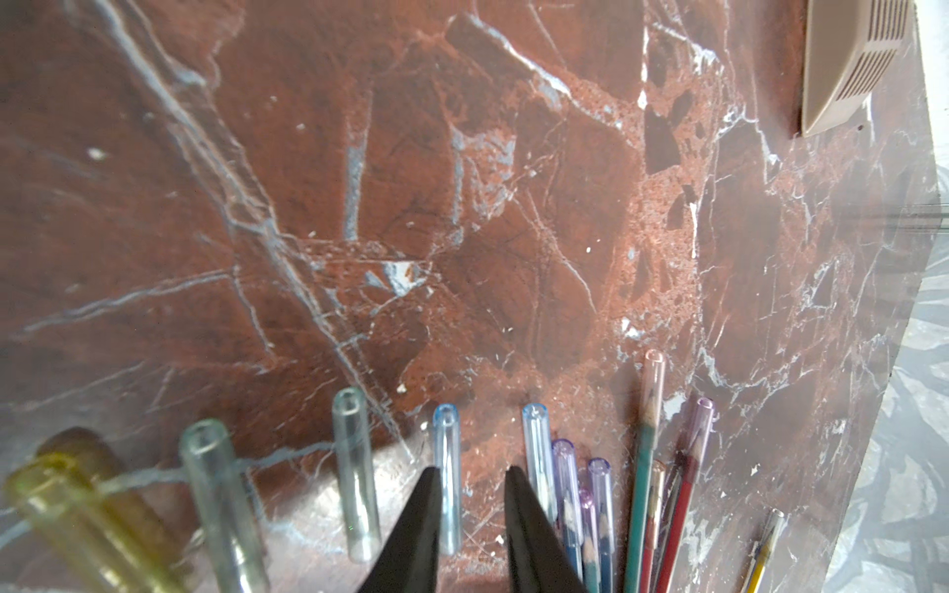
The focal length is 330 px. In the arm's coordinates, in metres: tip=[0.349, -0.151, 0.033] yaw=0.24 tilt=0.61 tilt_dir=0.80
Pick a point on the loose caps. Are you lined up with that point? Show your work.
Loose caps: pixel (354, 477)
Spot straight below the gripper: (443, 448)
Gap right in the picture ≈ -0.028 m
Gap up in the picture ≈ -0.001 m
Picture right, in the arm's axes = (cos(yaw), sin(yaw)) = (cos(0.24), sin(0.24)) = (0.971, 0.238)
Picture up, in the arm's axes = (-sin(yaw), cos(yaw)) = (-0.238, 0.971)
Move = gap right × picture right + gap up × picture up = -0.028 × (0.971, 0.238) + (-0.001) × (-0.238, 0.971) = (-0.027, -0.008) m
Goal = tip + move = (0.349, -0.151) + (-0.027, -0.008) = (0.322, -0.159) m
Distance to move = √((-0.027)² + (-0.008)²) = 0.028 m
Lined up (within 0.02 m)? 0.028 ≥ 0.02, so no
